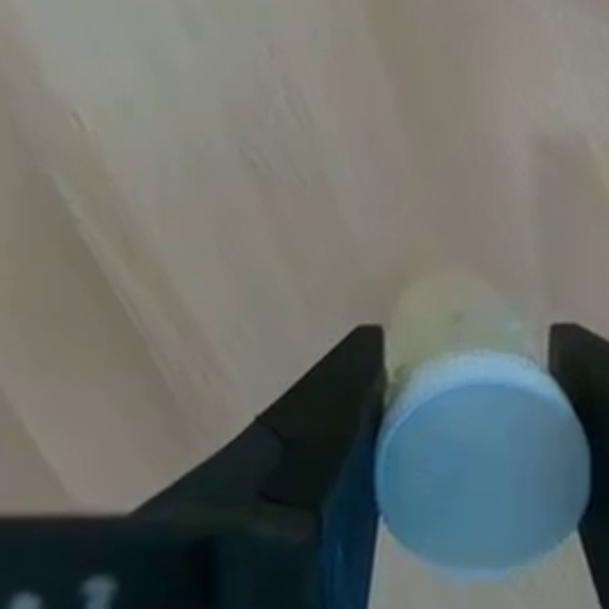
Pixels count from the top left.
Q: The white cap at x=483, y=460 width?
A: 0.025 m
